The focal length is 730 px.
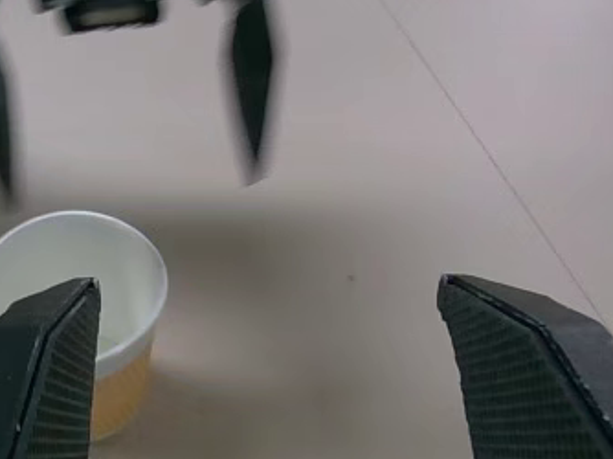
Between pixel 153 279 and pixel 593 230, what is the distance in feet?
0.96

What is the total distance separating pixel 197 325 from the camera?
35.4 cm

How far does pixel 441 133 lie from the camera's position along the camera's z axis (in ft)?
1.62

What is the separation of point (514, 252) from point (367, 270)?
9.1cm

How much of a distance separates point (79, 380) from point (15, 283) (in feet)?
0.68

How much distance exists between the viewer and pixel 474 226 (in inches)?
17.41

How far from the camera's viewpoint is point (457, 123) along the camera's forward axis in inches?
19.86

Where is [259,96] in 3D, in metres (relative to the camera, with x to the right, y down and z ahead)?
(-0.016, -0.045, 0.246)

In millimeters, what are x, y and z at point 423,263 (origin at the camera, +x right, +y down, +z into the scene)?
(63, 19, 414)

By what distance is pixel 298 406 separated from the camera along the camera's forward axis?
1.112 ft

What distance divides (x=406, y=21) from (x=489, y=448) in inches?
20.64

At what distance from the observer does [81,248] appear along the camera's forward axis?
288 millimetres

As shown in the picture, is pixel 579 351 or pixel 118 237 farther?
pixel 118 237

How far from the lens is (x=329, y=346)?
1.193 ft

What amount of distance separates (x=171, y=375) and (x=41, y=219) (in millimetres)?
102

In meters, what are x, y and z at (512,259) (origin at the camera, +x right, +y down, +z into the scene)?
(0.115, 0.017, 0.431)

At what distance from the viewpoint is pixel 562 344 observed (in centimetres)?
8.0

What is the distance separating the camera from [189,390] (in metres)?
0.33

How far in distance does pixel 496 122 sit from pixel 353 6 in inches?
6.00
